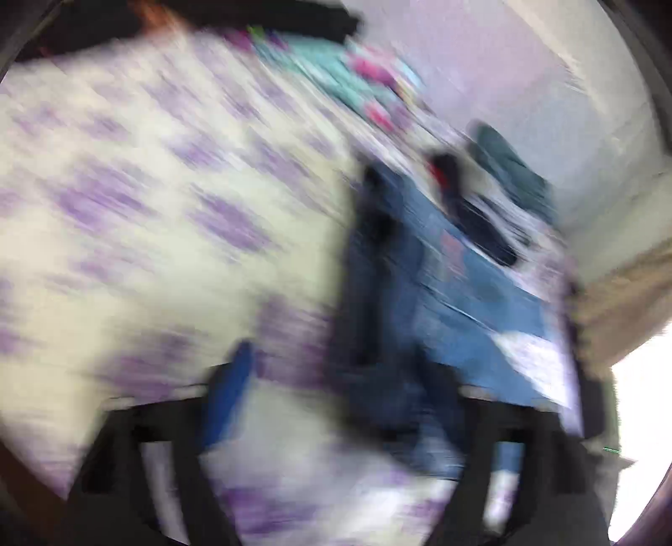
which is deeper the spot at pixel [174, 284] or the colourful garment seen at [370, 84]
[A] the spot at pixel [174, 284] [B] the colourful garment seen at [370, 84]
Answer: [B] the colourful garment seen at [370, 84]
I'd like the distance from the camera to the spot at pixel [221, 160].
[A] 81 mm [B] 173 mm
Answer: [B] 173 mm
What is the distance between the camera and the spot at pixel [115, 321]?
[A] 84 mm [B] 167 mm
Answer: [A] 84 mm
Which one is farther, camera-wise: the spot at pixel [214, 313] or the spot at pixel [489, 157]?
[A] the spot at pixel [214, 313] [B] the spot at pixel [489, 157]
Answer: [B] the spot at pixel [489, 157]
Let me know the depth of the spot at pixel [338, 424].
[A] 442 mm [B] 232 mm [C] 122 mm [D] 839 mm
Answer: [C] 122 mm
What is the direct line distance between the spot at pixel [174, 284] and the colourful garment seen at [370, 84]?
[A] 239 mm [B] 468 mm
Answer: [B] 468 mm
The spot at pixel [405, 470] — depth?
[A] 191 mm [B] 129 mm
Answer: [B] 129 mm
